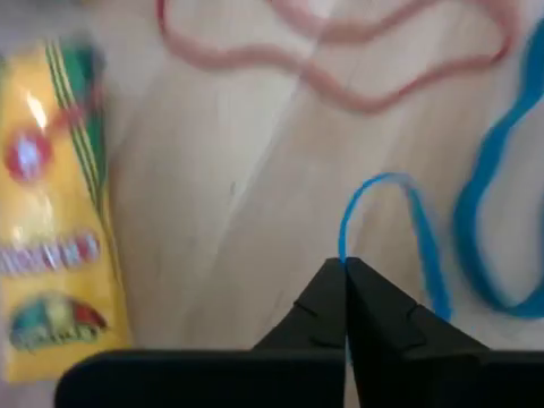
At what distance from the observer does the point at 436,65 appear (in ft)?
0.446

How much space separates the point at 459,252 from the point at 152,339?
0.110 metres

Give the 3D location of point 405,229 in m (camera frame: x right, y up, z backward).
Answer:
(0.048, -0.009, -0.128)

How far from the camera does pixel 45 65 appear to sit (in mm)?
106

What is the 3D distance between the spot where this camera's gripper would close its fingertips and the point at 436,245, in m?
0.043

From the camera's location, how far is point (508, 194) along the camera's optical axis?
0.131 meters

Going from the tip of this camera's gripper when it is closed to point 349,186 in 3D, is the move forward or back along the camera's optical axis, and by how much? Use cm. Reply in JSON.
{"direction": "forward", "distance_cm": 2.1}

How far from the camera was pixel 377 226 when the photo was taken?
128 mm

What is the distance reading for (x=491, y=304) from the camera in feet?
0.414

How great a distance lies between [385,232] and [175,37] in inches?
3.96

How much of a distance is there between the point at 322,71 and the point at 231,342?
0.099m

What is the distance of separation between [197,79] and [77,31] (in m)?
0.042

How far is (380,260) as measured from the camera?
126 millimetres

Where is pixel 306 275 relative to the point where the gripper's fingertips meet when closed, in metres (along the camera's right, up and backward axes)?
(-0.010, -0.004, -0.017)

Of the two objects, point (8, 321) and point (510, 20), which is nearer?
point (8, 321)

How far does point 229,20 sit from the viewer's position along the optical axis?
0.438 feet

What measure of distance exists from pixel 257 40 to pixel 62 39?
6.5 centimetres

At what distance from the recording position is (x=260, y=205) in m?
0.126

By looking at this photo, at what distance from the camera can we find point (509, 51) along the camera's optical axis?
0.138 m

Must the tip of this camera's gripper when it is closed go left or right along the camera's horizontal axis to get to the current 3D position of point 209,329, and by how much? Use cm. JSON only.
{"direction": "left", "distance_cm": 4.2}

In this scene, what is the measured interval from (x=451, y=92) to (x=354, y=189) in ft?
0.182

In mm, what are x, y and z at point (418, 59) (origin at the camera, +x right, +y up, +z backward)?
(56, 56, -136)

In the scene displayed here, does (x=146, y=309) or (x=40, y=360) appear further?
(x=146, y=309)

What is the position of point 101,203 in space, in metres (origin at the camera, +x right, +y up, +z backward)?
(-0.048, 0.000, -0.110)
